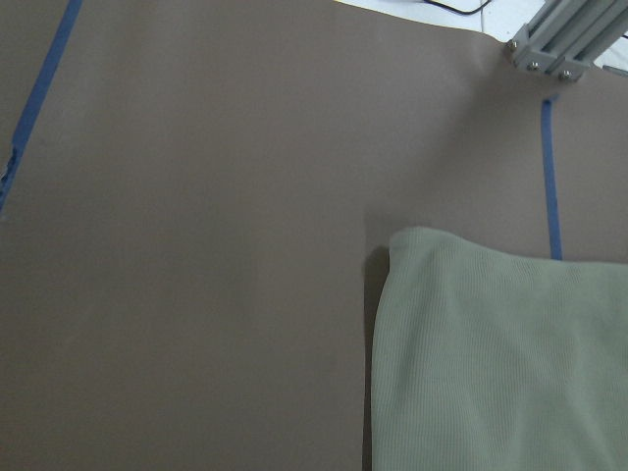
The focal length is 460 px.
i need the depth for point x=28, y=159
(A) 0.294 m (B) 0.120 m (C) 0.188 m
(A) 0.294 m
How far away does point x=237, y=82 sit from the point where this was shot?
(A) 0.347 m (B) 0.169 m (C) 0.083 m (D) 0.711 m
(A) 0.347 m
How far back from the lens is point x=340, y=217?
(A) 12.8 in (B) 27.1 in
(A) 12.8 in
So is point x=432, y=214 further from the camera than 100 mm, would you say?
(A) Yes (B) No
(A) Yes
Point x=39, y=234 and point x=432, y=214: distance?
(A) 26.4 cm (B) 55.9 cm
(A) 26.4 cm
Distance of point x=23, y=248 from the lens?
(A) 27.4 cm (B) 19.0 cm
(A) 27.4 cm
